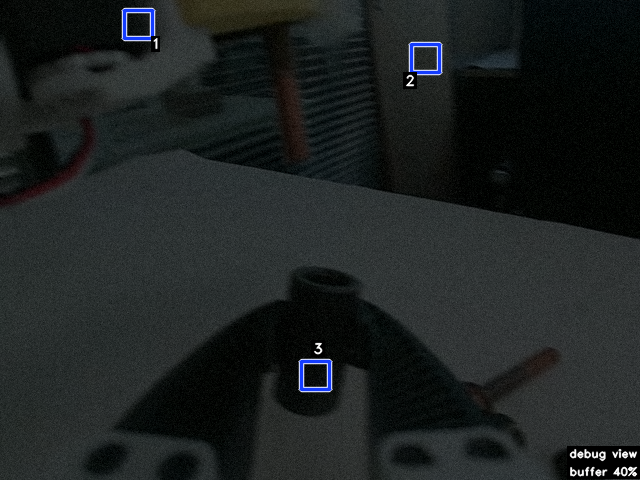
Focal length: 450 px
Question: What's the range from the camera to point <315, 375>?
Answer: 11.9 centimeters

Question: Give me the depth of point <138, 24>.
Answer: 8.4 centimeters

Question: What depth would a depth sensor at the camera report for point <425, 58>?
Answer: 131.7 centimeters

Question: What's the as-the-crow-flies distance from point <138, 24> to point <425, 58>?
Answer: 136.3 centimeters

